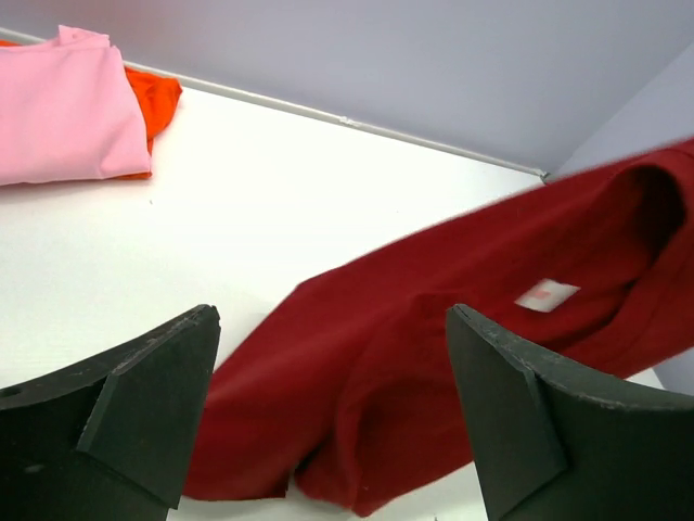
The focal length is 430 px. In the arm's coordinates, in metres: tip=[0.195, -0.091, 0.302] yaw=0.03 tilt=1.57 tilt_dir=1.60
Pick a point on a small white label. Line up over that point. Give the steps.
Small white label: at (547, 294)
Where the gripper would land: (205, 487)
Error right in the picture ≈ 0.151 m
Error up in the picture ≈ 0.068 m
Picture right, in the arm's axes = (cos(yaw), sin(yaw)) = (cos(0.03), sin(0.03)) = (1.000, 0.030)
Picture up, in the arm's axes = (-sin(yaw), cos(yaw)) = (-0.030, 1.000)
Move = error right * picture right + error up * picture up = 0.151 * (1.000, 0.030) + 0.068 * (-0.030, 1.000) = (0.149, 0.073) m
New position = tip + move = (0.195, -0.091) + (0.149, 0.073) = (0.344, -0.018) m
Length of the move = sqrt(0.149^2 + 0.073^2) = 0.166 m
Lined up to begin with (within 0.02 m)? 0.166 >= 0.02, so no
